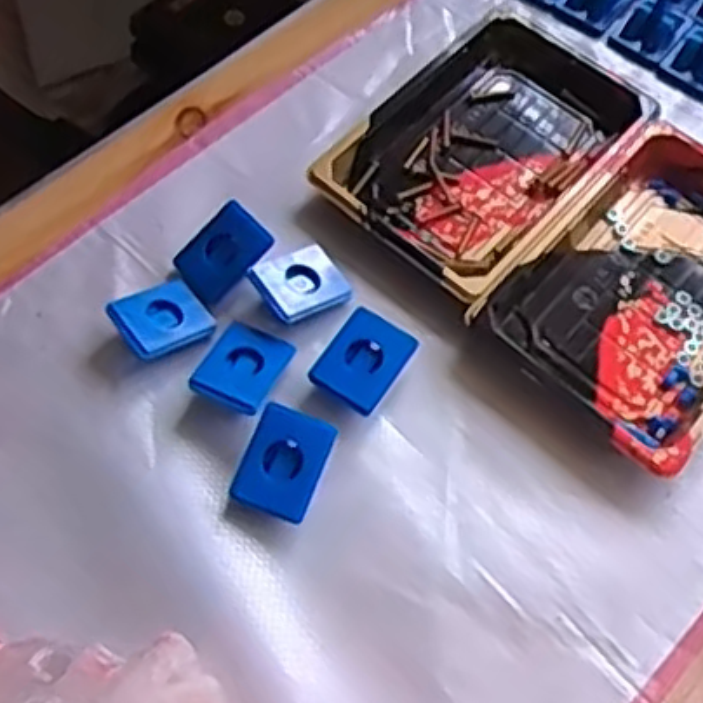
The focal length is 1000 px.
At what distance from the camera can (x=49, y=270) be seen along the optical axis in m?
0.50

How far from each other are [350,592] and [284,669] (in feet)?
0.13

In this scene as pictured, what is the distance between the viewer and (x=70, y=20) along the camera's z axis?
1.09m

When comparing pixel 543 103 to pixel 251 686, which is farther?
pixel 543 103

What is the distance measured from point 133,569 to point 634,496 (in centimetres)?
22.0

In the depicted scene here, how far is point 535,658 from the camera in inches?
16.73

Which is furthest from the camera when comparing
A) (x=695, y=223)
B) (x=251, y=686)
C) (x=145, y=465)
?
(x=695, y=223)

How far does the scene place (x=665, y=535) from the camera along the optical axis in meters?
0.45

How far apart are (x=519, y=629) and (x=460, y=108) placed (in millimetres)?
271

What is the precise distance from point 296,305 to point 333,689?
0.17 meters

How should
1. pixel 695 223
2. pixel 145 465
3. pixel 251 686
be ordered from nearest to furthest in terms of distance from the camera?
pixel 251 686, pixel 145 465, pixel 695 223

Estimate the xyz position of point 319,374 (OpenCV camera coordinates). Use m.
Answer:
(-0.015, 0.009, 0.466)

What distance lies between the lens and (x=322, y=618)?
1.421ft

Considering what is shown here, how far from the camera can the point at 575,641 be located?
0.43 m

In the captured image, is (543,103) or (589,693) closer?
(589,693)

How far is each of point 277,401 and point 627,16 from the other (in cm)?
31.5

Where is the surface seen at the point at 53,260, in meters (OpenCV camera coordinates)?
(-0.151, -0.047, 0.504)

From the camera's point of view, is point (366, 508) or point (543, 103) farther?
point (543, 103)

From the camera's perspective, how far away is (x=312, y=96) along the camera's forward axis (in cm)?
55.2

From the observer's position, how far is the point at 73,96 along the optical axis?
1.11 metres

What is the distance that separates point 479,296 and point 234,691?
0.20 metres

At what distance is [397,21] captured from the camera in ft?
1.90

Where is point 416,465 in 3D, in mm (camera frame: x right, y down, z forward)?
(29, 49, 459)
